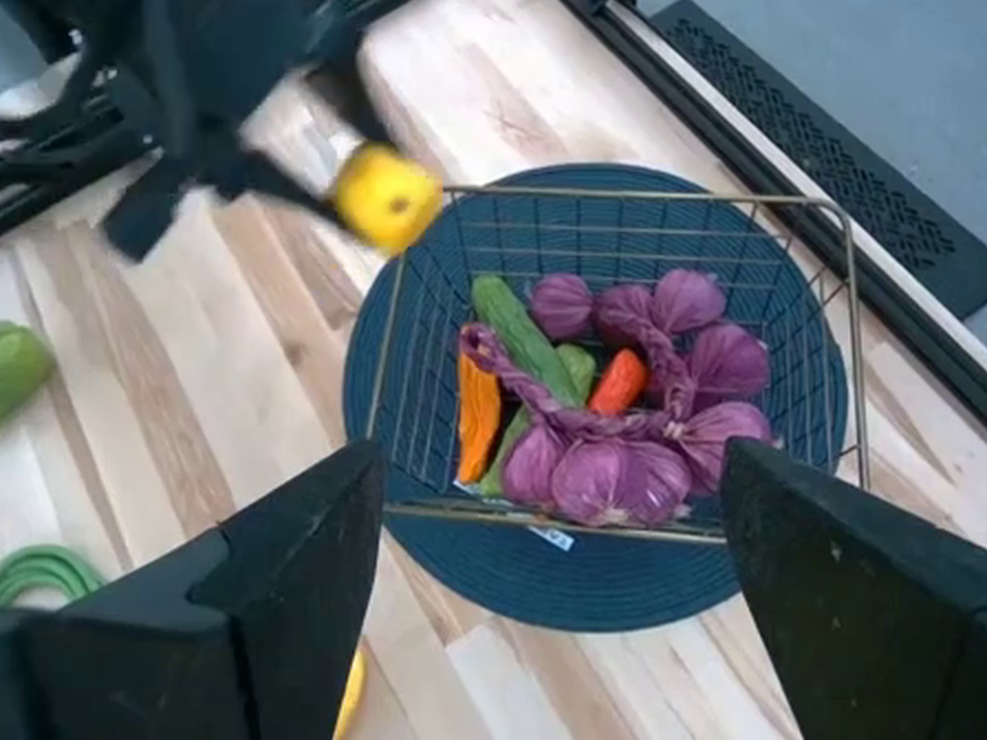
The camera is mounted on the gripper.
In a Cartesian frame with y pointing up over the image, would subtracting the y of the smooth yellow toy fruit at (386, 192) from the y of the orange carrot at (622, 379) give a negative or positive number? Negative.
On a mirror-reversed display of this view, which side of the smooth yellow toy fruit at (386, 192) would the orange carrot at (622, 379) show up on, right or left? Left.
To help someone find the orange carrot at (622, 379), should I tell them to look left of the smooth yellow toy fruit at (386, 192) in the image? No.
